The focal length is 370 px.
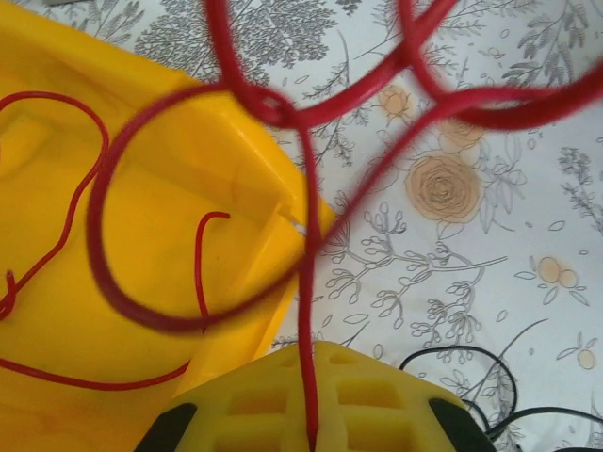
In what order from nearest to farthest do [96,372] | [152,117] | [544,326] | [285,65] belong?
[152,117] < [96,372] < [544,326] < [285,65]

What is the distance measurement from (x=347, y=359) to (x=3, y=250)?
0.551 feet

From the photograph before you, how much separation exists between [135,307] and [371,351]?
0.106 m

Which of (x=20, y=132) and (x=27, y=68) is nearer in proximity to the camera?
(x=27, y=68)

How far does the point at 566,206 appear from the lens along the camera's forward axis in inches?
7.46

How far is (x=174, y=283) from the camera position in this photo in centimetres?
16.5

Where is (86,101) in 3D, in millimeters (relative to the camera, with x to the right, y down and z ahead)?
(-82, -47, 136)

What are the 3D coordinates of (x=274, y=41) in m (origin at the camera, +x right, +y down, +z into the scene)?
(-0.017, -0.107, 0.211)

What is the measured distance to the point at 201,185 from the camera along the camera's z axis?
162mm

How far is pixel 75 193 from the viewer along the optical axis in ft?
0.560

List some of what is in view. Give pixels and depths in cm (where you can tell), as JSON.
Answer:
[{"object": "single red wire", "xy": [306, 376]}, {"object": "yellow bin", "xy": [141, 235], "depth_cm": 17.0}]

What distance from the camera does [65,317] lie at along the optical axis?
156 mm

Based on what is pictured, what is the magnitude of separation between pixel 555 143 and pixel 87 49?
0.734 feet

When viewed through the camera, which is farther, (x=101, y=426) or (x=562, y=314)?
(x=562, y=314)

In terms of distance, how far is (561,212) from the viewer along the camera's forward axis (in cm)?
18.8

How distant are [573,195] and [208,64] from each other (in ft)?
0.687

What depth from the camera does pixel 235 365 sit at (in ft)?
0.418

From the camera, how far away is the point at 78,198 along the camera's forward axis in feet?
0.560
